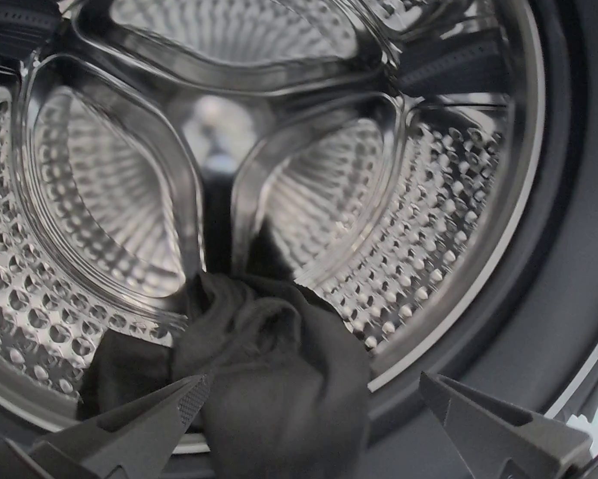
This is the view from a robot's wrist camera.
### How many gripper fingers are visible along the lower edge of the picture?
Two

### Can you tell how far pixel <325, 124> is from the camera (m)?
0.244 m

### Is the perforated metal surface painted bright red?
No, it is silver.

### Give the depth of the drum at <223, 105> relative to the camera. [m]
0.199 m

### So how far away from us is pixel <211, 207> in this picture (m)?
0.240 m

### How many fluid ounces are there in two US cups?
There are 16 US fluid ounces in two US cups.

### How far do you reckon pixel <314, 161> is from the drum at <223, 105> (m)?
0.120 m

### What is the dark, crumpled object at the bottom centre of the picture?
A piece of black fabric

